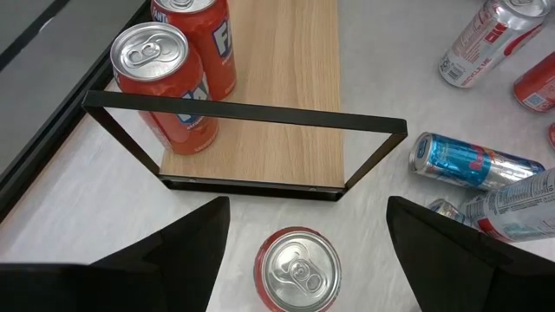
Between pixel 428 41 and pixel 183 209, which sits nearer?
pixel 183 209

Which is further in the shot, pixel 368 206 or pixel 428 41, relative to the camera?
pixel 428 41

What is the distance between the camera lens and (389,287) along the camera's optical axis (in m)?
0.305

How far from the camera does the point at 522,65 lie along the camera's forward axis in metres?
0.441

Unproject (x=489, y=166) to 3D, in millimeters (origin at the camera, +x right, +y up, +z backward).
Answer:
(236, -9, -313)

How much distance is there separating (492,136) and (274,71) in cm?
31.5

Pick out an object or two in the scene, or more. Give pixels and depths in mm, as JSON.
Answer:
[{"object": "red can", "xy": [298, 269], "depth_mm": 189}]

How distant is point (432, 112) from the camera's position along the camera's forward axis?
39.6 centimetres

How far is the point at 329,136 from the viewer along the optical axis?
32.2 cm

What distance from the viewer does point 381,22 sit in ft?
1.501

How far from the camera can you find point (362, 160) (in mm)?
361

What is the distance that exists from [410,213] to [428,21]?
1.632ft

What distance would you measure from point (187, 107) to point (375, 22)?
40.6 centimetres

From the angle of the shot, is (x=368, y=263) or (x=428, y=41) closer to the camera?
(x=368, y=263)

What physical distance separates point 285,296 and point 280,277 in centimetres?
1.2

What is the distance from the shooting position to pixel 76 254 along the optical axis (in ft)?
0.979

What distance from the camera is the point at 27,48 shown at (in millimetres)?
1365

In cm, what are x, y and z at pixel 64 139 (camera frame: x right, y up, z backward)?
(-26.8, 2.5, -34.6)
